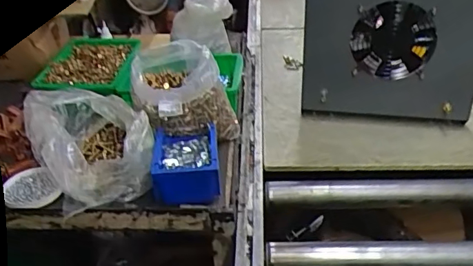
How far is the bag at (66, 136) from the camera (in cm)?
82.3
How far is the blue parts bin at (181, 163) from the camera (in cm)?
81.7
